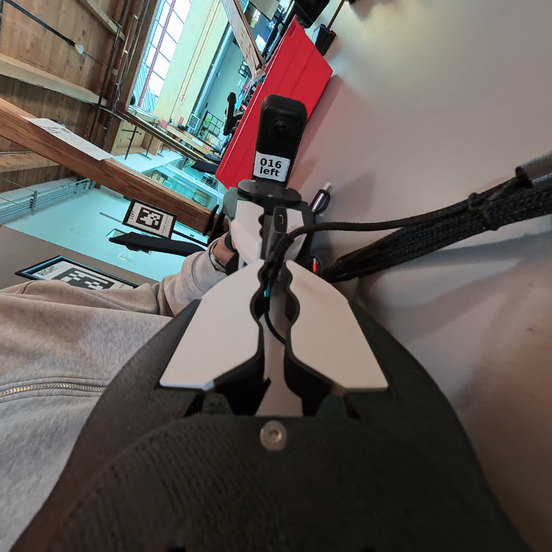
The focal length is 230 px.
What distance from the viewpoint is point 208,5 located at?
4.666m

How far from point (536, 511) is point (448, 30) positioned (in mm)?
323

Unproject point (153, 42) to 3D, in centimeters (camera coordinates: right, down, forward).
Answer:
(-254.4, -485.9, 481.7)

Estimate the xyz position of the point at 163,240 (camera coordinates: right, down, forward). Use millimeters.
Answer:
(-630, -198, 1300)

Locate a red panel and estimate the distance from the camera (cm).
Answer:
[277, 86], 40.6 cm

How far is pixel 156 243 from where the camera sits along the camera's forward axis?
1.221 meters

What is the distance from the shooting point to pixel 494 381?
91 millimetres

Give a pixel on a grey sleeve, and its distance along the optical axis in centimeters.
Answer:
[89,328], 31.1 centimeters

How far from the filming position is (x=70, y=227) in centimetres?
392.9

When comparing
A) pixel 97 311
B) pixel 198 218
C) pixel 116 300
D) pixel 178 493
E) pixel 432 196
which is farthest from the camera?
pixel 198 218

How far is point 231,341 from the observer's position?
7.8 centimetres

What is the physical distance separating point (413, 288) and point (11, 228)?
16.267ft

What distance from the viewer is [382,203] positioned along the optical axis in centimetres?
18.5

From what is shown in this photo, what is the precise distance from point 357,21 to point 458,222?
1.902 feet

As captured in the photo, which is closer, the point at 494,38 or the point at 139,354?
the point at 139,354

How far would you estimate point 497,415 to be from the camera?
87 millimetres

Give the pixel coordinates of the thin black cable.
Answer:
[271,326]

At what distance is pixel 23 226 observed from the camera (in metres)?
3.401

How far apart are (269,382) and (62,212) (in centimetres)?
558.3

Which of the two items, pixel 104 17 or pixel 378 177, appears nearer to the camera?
pixel 378 177
